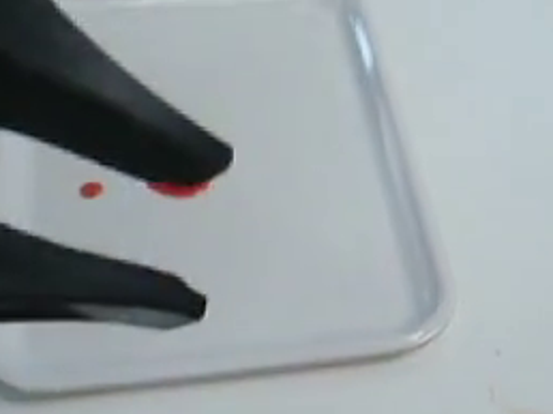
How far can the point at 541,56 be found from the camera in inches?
23.73

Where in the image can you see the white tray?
(414, 271)

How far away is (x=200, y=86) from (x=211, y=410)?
0.204 metres

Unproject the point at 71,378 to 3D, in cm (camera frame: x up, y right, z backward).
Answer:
(-7.0, -8.4, -43.4)

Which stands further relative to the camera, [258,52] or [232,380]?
[258,52]

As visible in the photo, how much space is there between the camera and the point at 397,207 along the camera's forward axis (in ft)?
1.676

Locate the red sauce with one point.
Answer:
(181, 194)

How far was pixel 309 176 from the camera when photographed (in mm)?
522

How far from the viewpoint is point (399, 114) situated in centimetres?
55.5

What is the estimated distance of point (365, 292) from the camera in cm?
47.3

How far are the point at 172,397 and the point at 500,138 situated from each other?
9.13 inches

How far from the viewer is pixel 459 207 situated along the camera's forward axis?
518mm

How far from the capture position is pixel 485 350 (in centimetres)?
45.7

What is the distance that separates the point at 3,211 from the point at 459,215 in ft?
0.714

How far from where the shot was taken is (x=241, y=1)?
2.056ft

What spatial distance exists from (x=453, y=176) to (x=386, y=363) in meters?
0.125

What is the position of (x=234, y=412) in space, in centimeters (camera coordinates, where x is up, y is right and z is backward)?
(-8.3, -1.7, -42.7)

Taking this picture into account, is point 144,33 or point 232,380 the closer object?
point 232,380
